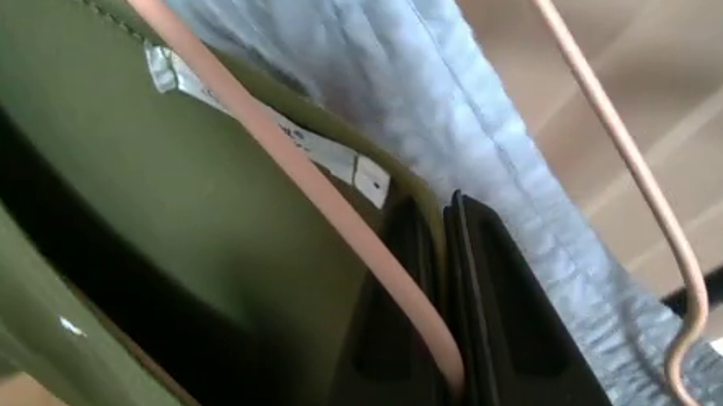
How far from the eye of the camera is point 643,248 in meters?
0.812

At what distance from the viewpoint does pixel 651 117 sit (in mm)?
601

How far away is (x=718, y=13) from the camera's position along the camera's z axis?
1.588 ft

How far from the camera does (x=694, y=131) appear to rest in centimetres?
62.4

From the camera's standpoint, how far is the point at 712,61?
1.760 feet

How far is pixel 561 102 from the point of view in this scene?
55.4cm
